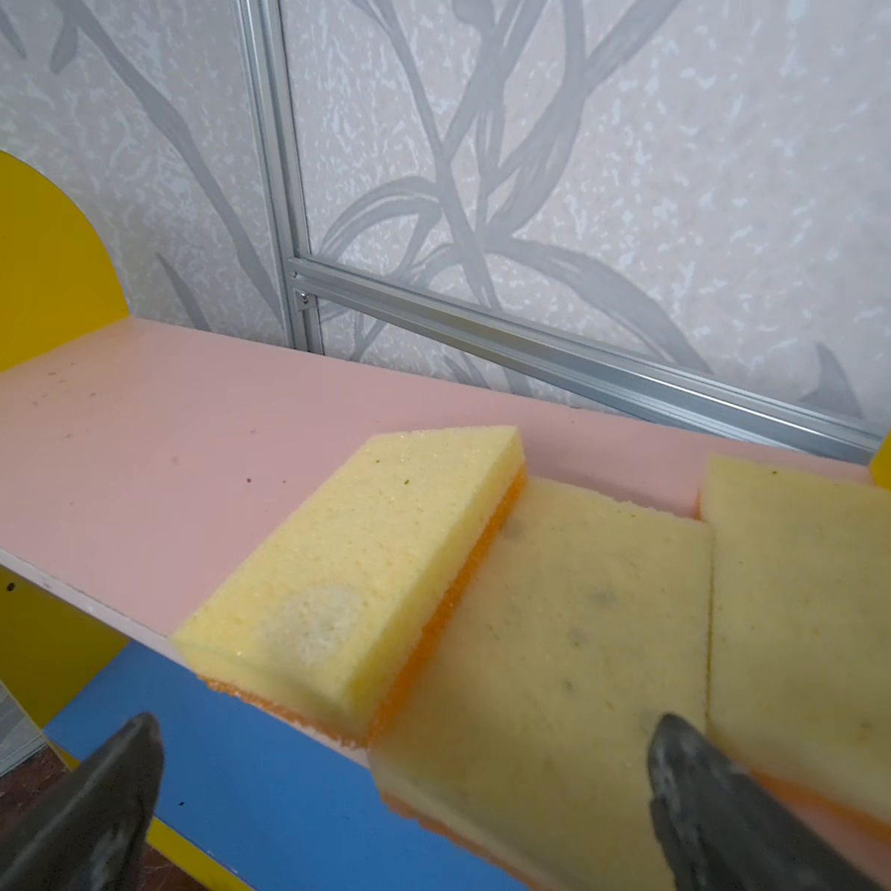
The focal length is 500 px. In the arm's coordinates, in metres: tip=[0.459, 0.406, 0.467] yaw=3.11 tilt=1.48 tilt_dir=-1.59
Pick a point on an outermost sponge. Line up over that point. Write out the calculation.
Outermost sponge: pixel (361, 570)
Where the gripper would land: (401, 821)
Gap right in the image ~ -0.012 m
Gap up in the image ~ 0.057 m
Image right, in the arm's axes = (cos(yaw), sin(yaw)) = (cos(3.11), sin(3.11)) = (-1.000, 0.032)
Image up, in the arm's axes = (-sin(yaw), cos(yaw)) = (-0.032, -1.000)
Move = gap right * image right + gap up * image up = -0.012 * (-1.000, 0.032) + 0.057 * (-0.032, -1.000) = (0.010, -0.057) m
Goal = tip + move = (0.459, 0.406) + (0.010, -0.057) = (0.469, 0.349) m
Length of the move = sqrt(0.010**2 + (-0.057)**2) = 0.058 m
Lined up to begin with (within 0.02 m)? 0.058 >= 0.02, so no
